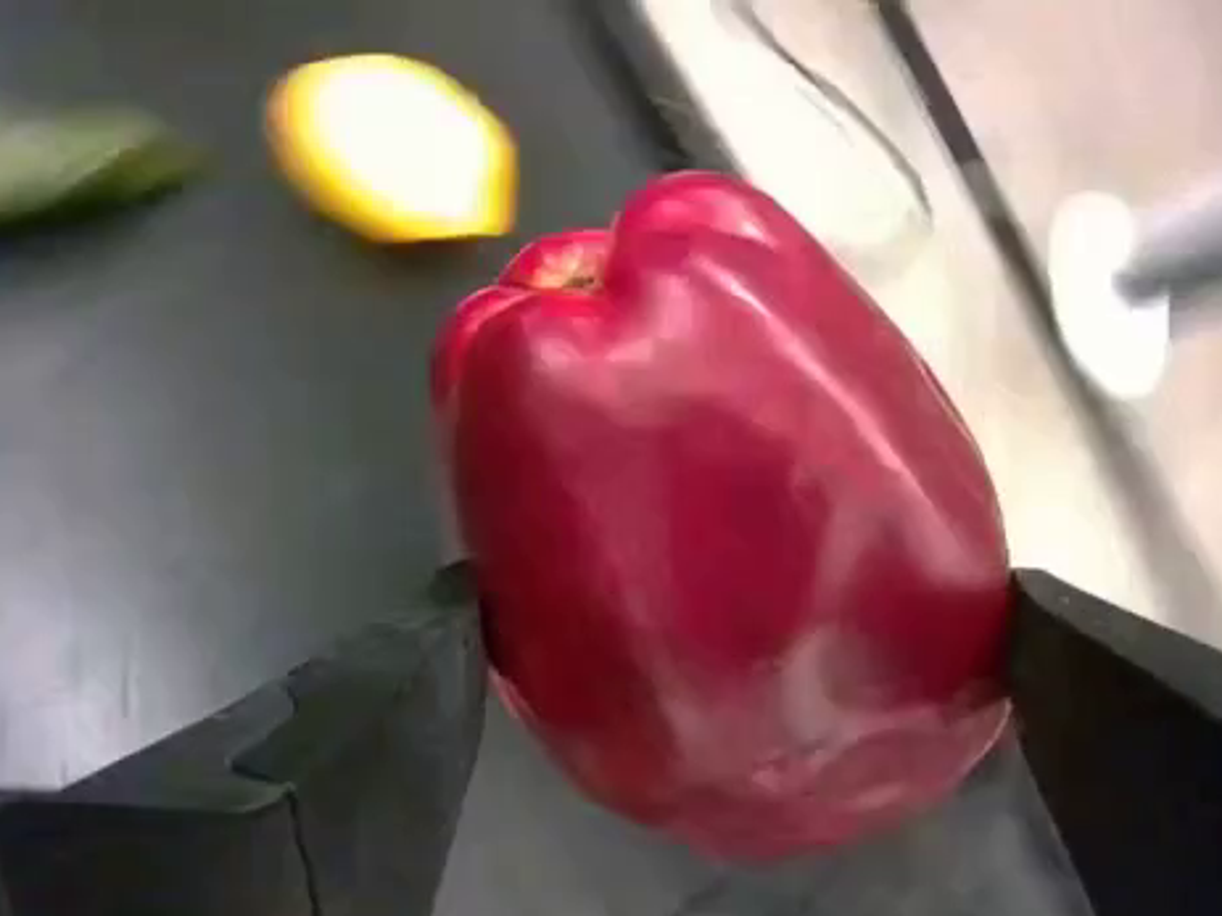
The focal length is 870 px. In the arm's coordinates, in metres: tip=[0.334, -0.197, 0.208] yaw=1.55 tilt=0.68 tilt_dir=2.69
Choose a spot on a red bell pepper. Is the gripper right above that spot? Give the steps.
Red bell pepper: at (729, 502)
Where the gripper would land: (770, 620)
Error right in the picture ≈ -0.011 m
Error up in the picture ≈ 0.011 m
Picture right, in the arm's axes = (cos(yaw), sin(yaw)) = (cos(1.55), sin(1.55)) = (0.021, 1.000)
Picture up, in the arm's axes = (-sin(yaw), cos(yaw)) = (-1.000, 0.021)
Move = error right × picture right + error up × picture up = -0.011 × (0.021, 1.000) + 0.011 × (-1.000, 0.021) = (-0.011, -0.011) m
New position = tip + move = (0.334, -0.197) + (-0.011, -0.011) = (0.323, -0.208) m
Distance to move = √((-0.011)² + (-0.011)²) = 0.016 m
Lined up (within 0.02 m)? 0.016 < 0.02, so yes
